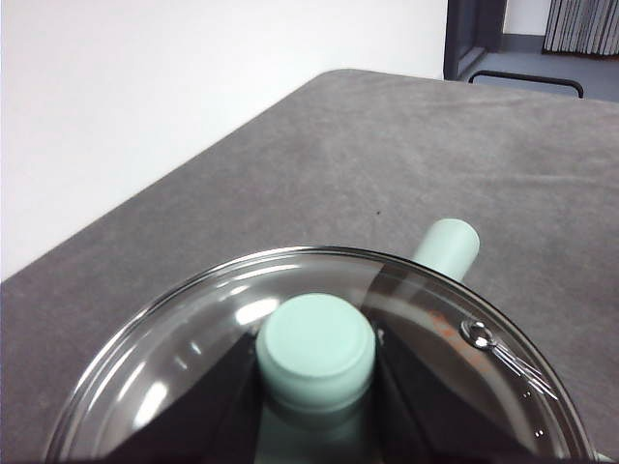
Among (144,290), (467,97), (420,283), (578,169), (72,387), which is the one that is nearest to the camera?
(420,283)

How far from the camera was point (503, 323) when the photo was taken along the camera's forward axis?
0.17 metres

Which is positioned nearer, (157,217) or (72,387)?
(72,387)

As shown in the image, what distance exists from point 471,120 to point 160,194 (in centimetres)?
43.2

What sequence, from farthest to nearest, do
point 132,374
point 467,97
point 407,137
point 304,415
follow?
point 467,97
point 407,137
point 132,374
point 304,415

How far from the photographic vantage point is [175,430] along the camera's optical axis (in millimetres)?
74

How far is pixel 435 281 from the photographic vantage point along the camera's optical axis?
18.5 cm

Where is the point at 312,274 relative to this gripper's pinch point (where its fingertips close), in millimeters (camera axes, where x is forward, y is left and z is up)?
(77, 3, 11)

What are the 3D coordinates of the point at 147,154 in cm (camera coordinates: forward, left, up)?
(55.3, 21.2, 9.8)

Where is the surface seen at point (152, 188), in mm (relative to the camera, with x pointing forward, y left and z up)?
(558, 208, 55)

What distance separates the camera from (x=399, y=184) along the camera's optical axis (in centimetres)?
51.6

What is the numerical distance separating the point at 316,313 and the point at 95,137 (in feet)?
1.53

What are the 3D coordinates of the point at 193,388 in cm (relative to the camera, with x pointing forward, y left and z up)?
(8.7, 2.4, -3.1)

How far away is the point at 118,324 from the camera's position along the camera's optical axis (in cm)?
38.7

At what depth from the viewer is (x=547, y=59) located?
285.7 centimetres

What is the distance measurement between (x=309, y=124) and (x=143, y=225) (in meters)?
0.29

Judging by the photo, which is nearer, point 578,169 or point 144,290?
point 144,290

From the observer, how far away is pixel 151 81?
528mm

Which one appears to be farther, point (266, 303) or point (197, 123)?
point (197, 123)

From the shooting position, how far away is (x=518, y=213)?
1.490 feet

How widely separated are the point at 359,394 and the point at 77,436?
9.6 centimetres

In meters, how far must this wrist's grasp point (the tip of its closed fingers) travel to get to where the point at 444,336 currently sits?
0.07

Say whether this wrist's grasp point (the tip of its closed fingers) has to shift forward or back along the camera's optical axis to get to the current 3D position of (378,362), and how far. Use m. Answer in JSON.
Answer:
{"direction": "back", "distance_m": 0.021}

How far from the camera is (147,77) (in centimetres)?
52.3

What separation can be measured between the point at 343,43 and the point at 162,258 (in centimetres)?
59.7

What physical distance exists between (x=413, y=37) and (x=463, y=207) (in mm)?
789

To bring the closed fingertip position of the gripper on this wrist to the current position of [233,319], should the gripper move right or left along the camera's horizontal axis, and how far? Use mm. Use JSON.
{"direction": "left", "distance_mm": 37}
